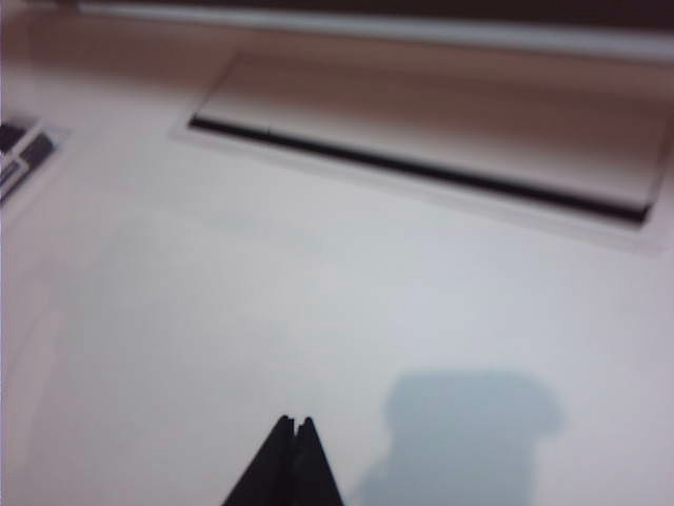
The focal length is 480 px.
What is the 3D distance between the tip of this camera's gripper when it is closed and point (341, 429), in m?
0.18

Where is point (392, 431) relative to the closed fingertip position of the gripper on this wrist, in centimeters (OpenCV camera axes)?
(3.5, 5.9, 16.1)

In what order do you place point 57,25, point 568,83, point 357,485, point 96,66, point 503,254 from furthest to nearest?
point 57,25
point 96,66
point 568,83
point 503,254
point 357,485

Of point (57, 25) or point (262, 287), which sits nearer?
point (262, 287)

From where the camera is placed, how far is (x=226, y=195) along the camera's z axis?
1.245ft

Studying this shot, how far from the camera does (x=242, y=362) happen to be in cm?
29.9

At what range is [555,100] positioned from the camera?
344 mm

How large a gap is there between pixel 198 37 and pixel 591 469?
0.52 meters

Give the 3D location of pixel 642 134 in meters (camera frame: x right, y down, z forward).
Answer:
(0.194, -0.076, 0.311)

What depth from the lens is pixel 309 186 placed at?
1.190 feet

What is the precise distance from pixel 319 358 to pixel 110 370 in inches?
5.71

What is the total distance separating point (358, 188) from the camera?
0.35 m

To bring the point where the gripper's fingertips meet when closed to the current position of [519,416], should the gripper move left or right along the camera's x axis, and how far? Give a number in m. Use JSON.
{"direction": "right", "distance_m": 0.099}

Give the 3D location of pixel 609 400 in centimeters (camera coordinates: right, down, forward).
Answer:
(13.3, 7.4, 24.0)

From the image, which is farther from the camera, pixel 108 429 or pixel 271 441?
pixel 108 429

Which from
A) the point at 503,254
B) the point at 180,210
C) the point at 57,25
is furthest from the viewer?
the point at 57,25

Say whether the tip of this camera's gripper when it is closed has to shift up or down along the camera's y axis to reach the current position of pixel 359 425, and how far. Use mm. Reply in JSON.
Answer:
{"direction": "down", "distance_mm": 58}

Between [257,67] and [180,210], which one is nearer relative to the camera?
[180,210]

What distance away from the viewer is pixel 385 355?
0.915 ft

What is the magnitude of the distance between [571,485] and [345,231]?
19.4 cm

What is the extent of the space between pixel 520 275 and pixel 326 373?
0.421 feet

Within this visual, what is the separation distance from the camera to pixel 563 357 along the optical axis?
0.838 ft

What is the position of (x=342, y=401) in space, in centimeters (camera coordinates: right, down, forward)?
(0.0, 8.5, 27.1)

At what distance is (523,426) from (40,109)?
0.56 metres

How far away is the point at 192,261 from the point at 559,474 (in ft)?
0.87

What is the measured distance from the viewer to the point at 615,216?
0.29 metres

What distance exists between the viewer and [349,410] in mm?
268
